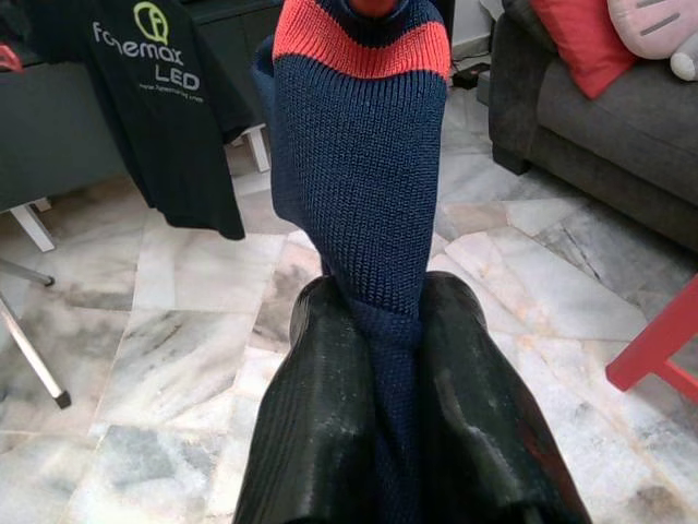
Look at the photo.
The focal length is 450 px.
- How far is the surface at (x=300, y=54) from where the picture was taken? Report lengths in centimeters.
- Approx. 7.9 cm.
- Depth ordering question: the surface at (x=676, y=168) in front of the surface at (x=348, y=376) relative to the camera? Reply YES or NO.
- NO.
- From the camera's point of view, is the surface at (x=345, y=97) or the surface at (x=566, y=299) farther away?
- The surface at (x=566, y=299).
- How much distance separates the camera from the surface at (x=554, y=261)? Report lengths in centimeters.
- Approx. 109.3 cm.
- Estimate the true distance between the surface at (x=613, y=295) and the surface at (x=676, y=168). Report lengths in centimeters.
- Approx. 30.1 cm.
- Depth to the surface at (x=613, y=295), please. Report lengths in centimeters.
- Approx. 101.8 cm.
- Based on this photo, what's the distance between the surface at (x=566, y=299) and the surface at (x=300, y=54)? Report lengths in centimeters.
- Approx. 107.0 cm.
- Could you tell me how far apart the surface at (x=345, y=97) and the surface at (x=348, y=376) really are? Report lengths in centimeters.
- Approx. 4.8 cm.
